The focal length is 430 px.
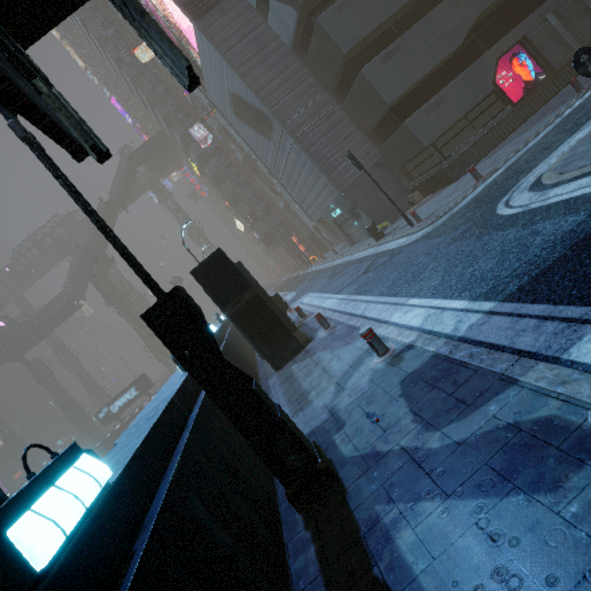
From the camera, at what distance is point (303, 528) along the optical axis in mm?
4988

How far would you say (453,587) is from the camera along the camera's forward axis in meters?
3.14

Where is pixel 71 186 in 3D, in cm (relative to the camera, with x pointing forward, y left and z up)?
(527, 292, 141)

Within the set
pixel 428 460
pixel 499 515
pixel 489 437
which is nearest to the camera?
pixel 499 515

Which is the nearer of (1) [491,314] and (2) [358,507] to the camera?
(2) [358,507]

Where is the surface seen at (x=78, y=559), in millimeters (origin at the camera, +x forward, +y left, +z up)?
(2368, 1209, -1453)

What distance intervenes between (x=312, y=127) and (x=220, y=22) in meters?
7.53

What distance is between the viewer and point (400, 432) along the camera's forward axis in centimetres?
527

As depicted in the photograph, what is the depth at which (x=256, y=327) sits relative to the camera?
1255 centimetres

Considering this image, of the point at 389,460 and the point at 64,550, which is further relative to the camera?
the point at 389,460

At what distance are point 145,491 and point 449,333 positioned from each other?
488cm

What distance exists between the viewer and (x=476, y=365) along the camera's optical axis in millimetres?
5294

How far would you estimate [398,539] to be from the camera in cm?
386

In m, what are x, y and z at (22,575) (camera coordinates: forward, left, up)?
(2.00, 1.30, -1.31)

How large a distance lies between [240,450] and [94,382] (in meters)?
75.9

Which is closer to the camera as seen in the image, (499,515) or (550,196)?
(499,515)

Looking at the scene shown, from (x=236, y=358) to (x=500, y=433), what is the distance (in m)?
9.46

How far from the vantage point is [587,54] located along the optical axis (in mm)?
7244

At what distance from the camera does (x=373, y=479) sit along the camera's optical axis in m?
4.85

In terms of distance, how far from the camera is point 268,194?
46.5m

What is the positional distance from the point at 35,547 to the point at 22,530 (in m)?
0.12

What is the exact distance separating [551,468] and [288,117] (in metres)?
21.9

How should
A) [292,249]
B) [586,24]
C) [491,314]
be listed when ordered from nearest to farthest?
[491,314], [586,24], [292,249]
